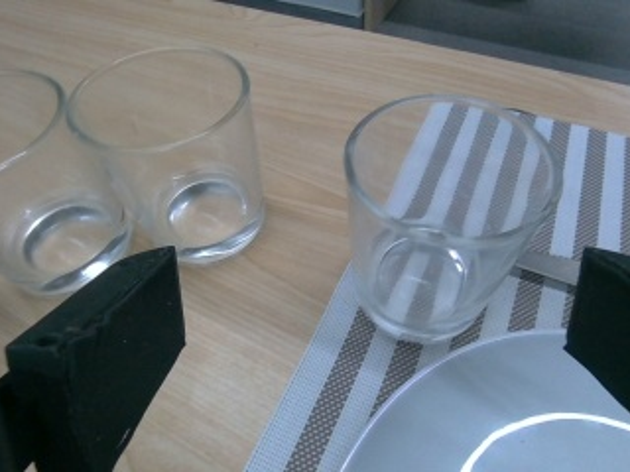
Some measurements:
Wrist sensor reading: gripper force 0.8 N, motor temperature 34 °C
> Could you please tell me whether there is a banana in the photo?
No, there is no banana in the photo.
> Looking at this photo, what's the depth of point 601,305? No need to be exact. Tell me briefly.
8 centimetres, roughly.
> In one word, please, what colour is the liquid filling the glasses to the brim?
Empty
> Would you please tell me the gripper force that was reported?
It was 0.8 N.
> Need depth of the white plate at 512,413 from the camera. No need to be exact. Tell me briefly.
Maybe 16 centimetres.
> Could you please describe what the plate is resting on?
The plate is resting on a striped placemat.
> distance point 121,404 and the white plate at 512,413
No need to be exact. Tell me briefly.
15 centimetres
